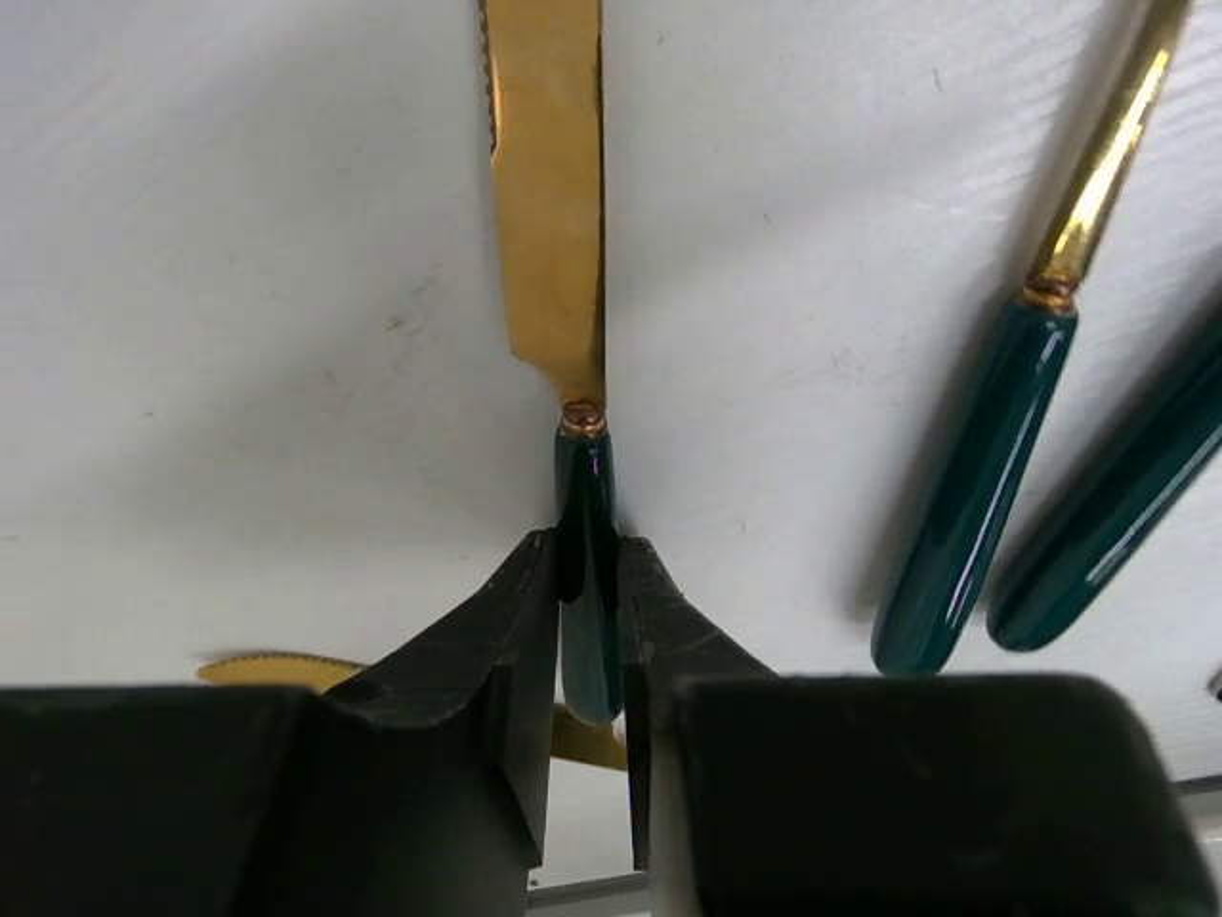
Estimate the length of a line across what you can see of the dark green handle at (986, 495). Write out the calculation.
Real size ~ 1.2 cm
Edges: (940, 477), (1011, 505)
Size in the image = sqrt((1011 - 940)**2 + (505 - 477)**2) = 76 px
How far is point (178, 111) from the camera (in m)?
0.10
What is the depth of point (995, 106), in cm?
9.6
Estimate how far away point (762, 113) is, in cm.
9.9
